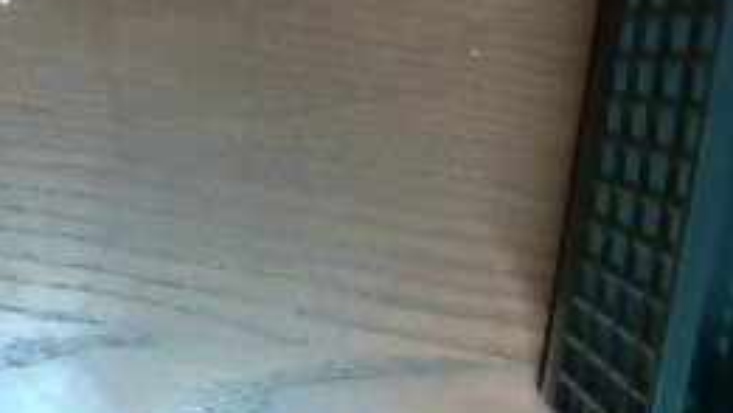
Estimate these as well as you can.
Input: Depth to the spot at (248, 293), please. Round it. Answer in a sentence.
Output: The depth is 11 in.
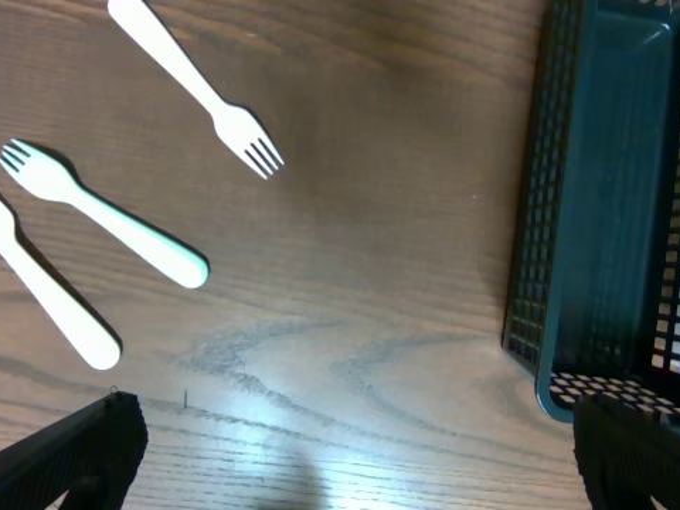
Input: Depth to the spot at (344, 264), please. Round it. Answer in a sentence.
Output: The depth is 13 in.
